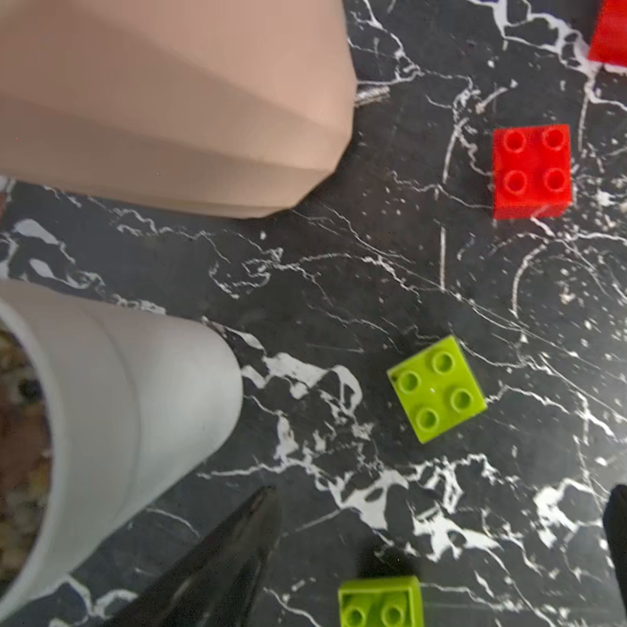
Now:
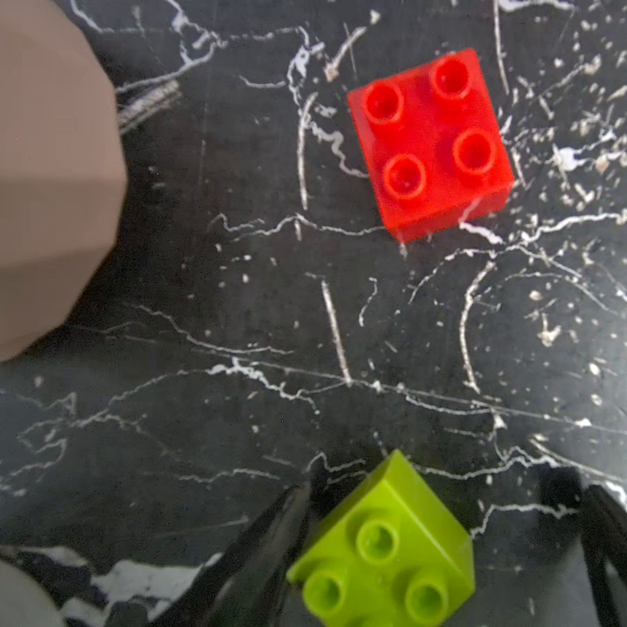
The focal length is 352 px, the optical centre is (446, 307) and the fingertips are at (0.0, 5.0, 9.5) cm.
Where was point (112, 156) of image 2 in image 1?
[348, 121]
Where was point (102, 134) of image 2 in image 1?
[346, 107]
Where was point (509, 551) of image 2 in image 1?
[509, 415]
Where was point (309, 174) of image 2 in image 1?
[451, 163]
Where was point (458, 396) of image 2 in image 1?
[504, 316]
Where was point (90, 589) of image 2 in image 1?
[261, 363]
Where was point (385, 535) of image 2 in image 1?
[448, 361]
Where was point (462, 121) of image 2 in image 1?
[553, 162]
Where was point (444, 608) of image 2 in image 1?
[470, 407]
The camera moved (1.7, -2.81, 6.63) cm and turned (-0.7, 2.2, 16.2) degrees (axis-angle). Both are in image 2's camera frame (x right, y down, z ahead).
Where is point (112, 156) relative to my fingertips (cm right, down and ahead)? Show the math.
Match in image 1: (348, 121)
Lens distortion: small
Corrected for the turn = (348, 121) rotated by (0.7, -2.2, -16.2) degrees = (283, 150)
Parallax in x = 283 - 112 = 171 px
Pixels from centre = 283 - 446 = -163 px
Depth = (focal length × move right - pixels from centre × move ahead) / parallax = (352 × 1.7 - (-163) × 6.63) / 171 = (598.4 - (-1080.69)) / 171 = 1679.09 / 171 = 9.8 cm
Right of the camera ≈ -9.3 cm
Down from the camera ≈ -4.0 cm
Offset = (right, down, depth) - fingertips = (-9.3, -4.0, 9.8) - (0.0, 5.0, 9.5) = (-9.3, -9.0, 0.3) cm
Would the fingertips close on that exact spot? no
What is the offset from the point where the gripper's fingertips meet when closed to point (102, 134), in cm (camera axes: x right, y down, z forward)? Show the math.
Match in image 1: (346, 107)
Lens distortion: small
Corrected for the turn = (346, 107) rotated by (0.7, -2.2, -16.2) degrees = (277, 137)
Parallax in x = 277 - 102 = 175 px
Pixels from centre = 277 - 446 = -169 px
Depth = (focal length × move right - pixels from centre × move ahead) / parallax = (352 × 1.7 - (-169) × 6.63) / 175 = (598.4 - (-1120.47)) / 175 = 1718.87 / 175 = 9.8 cm
Right of the camera ≈ -9.6 cm
Down from the camera ≈ -4.6 cm
Offset = (right, down, depth) - fingertips = (-9.6, -4.6, 9.8) - (0.0, 5.0, 9.5) = (-9.6, -9.6, 0.3) cm
Would the fingertips close on that exact spot? no
